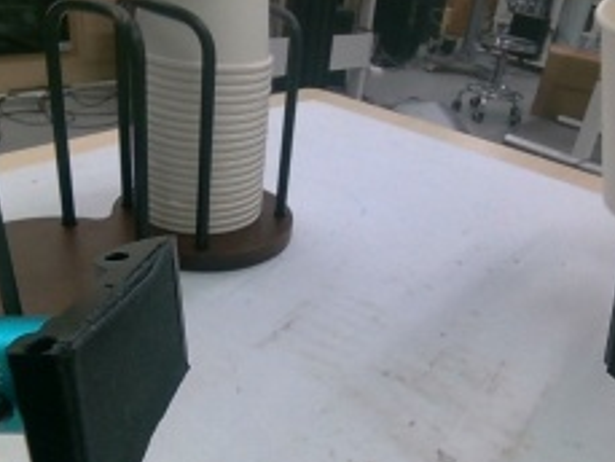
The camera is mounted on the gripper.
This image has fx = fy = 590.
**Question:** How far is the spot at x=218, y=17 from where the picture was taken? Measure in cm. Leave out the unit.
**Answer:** 29.1

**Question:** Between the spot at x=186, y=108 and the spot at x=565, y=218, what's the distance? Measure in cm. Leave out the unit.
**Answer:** 31.2

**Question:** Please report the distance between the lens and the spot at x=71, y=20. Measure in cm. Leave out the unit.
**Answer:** 275.5

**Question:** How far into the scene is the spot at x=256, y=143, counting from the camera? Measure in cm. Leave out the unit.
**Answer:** 33.4

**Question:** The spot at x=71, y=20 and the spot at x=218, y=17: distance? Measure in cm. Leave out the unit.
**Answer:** 279.7

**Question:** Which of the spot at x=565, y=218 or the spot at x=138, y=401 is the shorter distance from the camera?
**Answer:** spot at x=138, y=401

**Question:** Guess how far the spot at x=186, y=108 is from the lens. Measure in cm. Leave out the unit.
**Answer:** 30.2

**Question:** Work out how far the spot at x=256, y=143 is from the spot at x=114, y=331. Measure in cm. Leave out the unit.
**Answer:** 26.5

